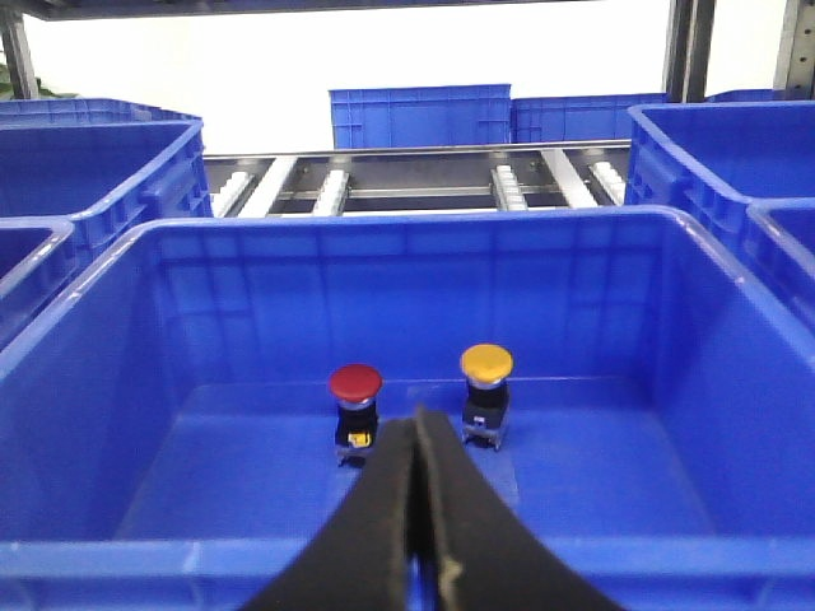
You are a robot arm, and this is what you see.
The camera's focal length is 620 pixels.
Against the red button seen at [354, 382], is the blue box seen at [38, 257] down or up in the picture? up
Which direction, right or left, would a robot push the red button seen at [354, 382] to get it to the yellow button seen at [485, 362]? right
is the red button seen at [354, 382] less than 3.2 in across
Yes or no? yes
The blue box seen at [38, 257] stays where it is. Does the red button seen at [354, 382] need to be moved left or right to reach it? left
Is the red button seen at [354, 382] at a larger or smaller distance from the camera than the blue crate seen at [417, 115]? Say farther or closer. closer
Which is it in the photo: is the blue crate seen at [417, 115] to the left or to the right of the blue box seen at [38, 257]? right
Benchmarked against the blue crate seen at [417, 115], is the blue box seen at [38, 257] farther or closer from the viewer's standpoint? closer
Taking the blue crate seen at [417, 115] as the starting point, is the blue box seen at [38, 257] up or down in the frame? down
